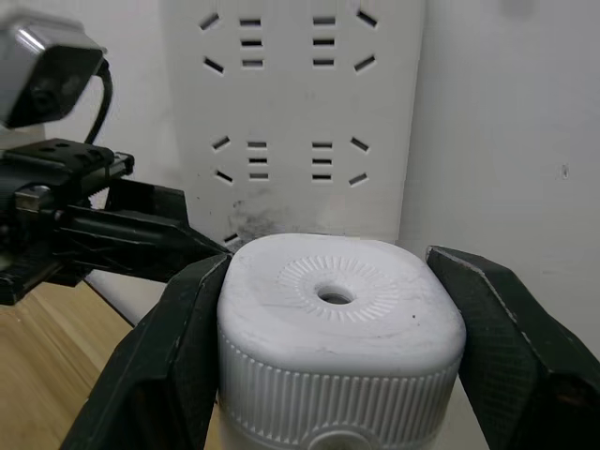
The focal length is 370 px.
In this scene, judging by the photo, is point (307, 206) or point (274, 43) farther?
point (307, 206)

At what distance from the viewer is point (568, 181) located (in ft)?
0.38

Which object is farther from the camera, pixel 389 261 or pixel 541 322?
pixel 389 261

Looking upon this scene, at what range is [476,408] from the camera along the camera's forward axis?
0.248 ft

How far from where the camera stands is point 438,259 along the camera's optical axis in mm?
102

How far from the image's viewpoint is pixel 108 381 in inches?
2.26

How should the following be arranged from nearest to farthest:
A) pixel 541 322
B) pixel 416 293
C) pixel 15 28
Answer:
pixel 541 322 → pixel 416 293 → pixel 15 28

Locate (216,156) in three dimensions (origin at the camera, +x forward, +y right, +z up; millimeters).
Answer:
(127, -29, 23)

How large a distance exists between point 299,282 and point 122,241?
80mm

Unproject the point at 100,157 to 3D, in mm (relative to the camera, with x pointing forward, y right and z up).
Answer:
(158, -87, 28)

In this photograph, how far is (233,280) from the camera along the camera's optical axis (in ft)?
0.29

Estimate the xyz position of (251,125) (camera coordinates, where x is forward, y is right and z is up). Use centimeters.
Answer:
(12.0, -1.6, 3.2)

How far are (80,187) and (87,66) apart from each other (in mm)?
49

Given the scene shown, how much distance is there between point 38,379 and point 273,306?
400 millimetres

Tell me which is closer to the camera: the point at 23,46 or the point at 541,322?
the point at 541,322

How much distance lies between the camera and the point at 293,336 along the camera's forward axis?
0.07 metres

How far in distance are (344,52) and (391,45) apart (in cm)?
1.4

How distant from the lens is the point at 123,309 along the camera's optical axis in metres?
0.45

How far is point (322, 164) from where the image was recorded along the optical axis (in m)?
0.12

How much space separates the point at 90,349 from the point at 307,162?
388mm

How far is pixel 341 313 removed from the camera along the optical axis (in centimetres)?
8.0

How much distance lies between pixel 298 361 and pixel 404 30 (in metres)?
0.10

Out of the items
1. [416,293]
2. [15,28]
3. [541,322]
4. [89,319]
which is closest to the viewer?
[541,322]
